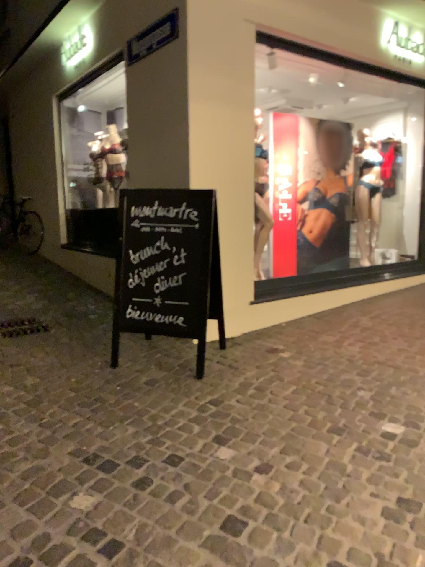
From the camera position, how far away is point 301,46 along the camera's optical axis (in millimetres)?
4094

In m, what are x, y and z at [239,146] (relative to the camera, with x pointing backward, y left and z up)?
(-3.78, -0.22, 1.07)

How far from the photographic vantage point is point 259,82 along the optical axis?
493 centimetres

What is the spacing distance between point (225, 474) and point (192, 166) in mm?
2260

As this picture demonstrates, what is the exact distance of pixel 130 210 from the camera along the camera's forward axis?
3197 mm

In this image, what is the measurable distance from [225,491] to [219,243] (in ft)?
7.06

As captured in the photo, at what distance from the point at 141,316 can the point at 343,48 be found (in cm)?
322

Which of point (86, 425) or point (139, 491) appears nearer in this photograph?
point (139, 491)

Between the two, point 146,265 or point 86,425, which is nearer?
point 86,425

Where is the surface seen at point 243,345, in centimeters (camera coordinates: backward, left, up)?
(-372, -26, -55)

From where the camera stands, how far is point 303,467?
2084 millimetres

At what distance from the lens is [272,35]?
3885 millimetres

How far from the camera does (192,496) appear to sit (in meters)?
1.91

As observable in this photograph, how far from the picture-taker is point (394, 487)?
6.40ft

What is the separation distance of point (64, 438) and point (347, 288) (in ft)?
11.2

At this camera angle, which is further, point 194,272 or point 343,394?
point 194,272

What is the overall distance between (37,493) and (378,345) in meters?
2.67

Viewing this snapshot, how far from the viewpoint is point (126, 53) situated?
13.5 feet

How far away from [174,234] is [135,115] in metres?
1.42

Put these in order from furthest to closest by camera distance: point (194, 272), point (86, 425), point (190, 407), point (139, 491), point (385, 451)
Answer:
1. point (194, 272)
2. point (190, 407)
3. point (86, 425)
4. point (385, 451)
5. point (139, 491)

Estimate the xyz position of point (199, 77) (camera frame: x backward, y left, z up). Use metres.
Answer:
(-3.48, 0.09, 1.50)

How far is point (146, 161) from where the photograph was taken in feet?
12.9

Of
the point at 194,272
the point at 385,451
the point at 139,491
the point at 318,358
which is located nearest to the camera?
the point at 139,491
